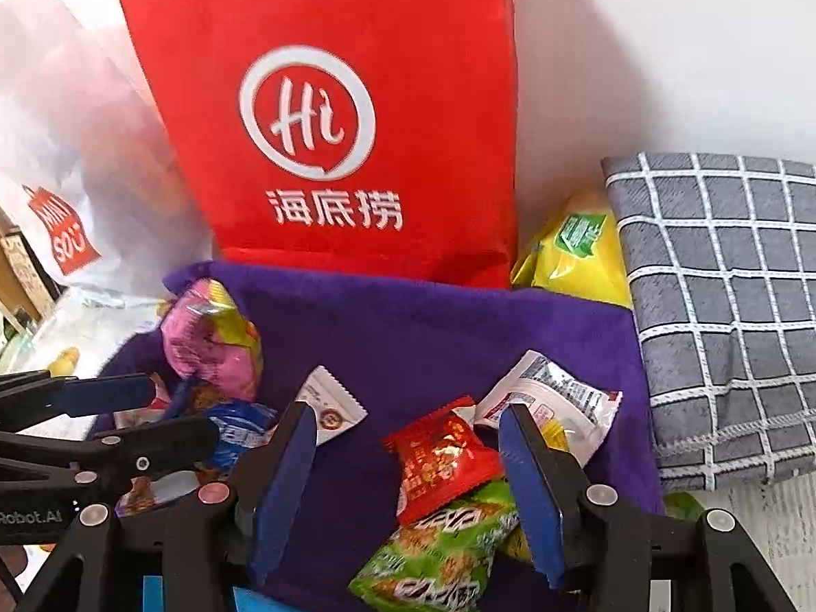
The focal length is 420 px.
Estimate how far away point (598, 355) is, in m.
0.236
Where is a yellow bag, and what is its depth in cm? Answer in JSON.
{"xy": [572, 256], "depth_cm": 26.6}
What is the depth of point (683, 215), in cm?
24.3
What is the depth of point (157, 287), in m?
0.332
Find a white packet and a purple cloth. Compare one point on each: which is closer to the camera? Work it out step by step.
White packet: pixel (336, 408), depth ≈ 23.4 cm
Purple cloth: pixel (408, 346), depth ≈ 28.4 cm
Depths: 23.4 < 28.4
Answer: white packet
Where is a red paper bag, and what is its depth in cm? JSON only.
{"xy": [329, 62], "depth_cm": 18.7}
